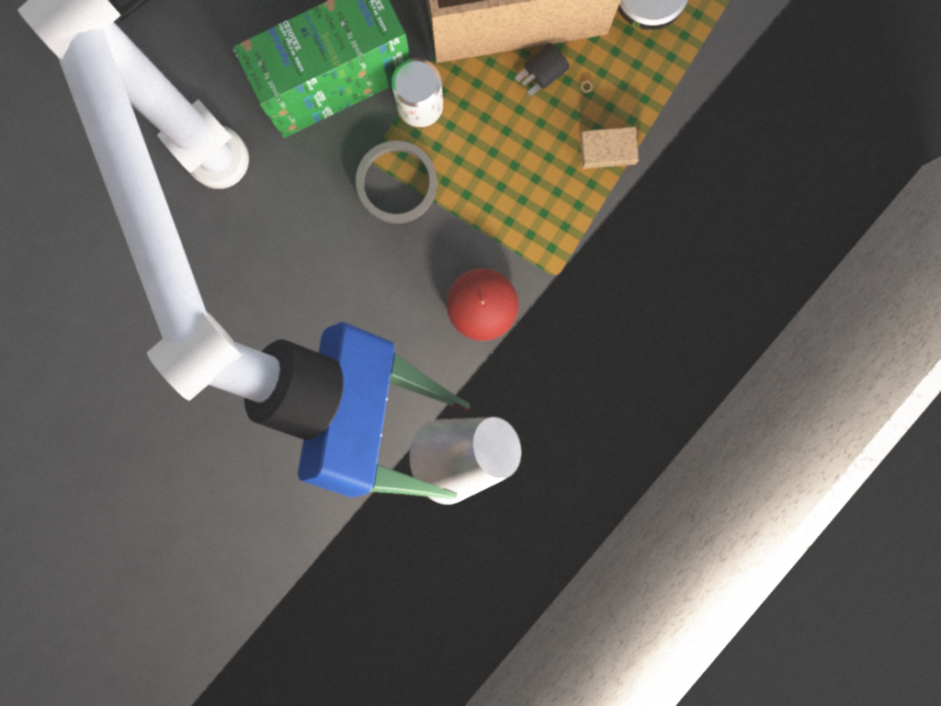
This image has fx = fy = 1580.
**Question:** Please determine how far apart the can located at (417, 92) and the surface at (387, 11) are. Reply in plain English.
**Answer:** Around 0.11 m.

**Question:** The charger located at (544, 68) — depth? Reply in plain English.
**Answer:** About 1.80 m from the camera.

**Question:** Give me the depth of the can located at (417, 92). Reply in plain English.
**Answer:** Estimated at 1.69 m.

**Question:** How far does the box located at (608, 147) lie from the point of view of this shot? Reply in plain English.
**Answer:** The box located at (608, 147) sits about 1.79 m away.

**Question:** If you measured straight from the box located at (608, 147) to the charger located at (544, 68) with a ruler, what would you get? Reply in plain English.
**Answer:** Around 0.12 m, point to point.

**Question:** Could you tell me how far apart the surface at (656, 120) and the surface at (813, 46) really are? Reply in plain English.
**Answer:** My estimate is 0.99 m.

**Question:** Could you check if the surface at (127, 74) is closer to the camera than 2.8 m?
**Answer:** yes

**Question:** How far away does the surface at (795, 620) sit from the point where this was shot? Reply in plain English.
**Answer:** The camera is 2.69 m from the surface at (795, 620).

